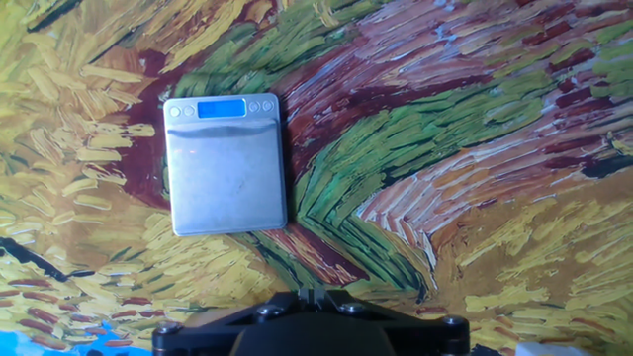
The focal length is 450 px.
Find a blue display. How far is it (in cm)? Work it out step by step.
Pixel: (229, 108)
Endpoints: (198, 110), (244, 107)
Size in the image = √((244 − 198)² + (110 − 107)²) = 46 px
Actual size ≈ 4.1 cm
Depth = focal length × actual size ÷ size in the image = 450 × 4.1 ÷ 46 = 40.1 cm
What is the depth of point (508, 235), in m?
0.410
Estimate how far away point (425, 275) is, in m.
0.410
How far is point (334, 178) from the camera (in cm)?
40.8
